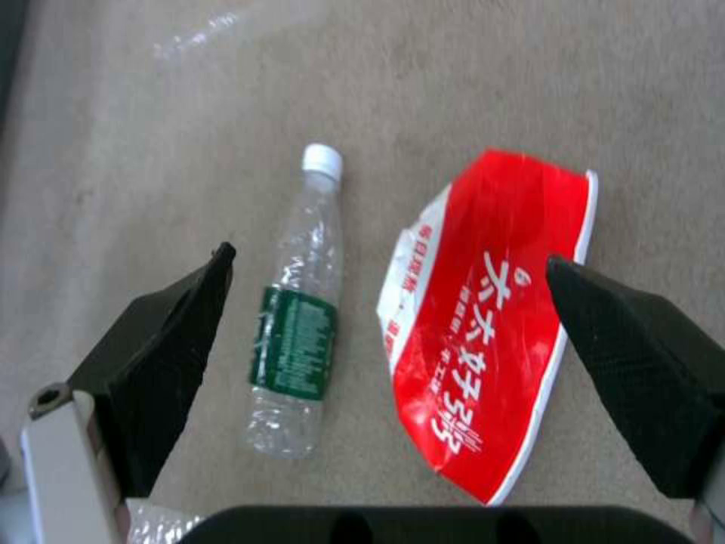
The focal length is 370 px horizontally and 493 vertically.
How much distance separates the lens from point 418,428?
21.5 centimetres

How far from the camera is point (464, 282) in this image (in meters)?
0.209

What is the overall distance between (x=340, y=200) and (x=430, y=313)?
121mm

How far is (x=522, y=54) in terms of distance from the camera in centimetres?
25.5

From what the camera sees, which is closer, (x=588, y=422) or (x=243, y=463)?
(x=588, y=422)

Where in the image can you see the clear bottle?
(297,333)

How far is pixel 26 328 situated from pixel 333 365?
0.449m

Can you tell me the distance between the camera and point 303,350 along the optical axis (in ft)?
0.819

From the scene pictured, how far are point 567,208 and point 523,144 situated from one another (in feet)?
0.182

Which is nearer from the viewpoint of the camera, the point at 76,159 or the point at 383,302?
the point at 383,302

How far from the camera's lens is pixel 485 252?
209 mm

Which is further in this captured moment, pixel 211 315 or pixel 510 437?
pixel 510 437

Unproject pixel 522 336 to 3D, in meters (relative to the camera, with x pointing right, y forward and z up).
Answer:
(0.085, 0.203, -0.026)

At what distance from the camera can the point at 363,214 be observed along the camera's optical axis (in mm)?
288

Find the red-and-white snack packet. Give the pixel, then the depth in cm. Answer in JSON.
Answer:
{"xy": [483, 324], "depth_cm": 20.8}

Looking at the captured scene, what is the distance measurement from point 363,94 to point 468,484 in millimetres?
229

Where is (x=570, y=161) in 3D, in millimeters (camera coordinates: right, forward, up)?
(127, 232, 52)

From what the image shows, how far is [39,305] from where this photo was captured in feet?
1.522

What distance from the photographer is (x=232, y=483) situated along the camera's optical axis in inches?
11.81
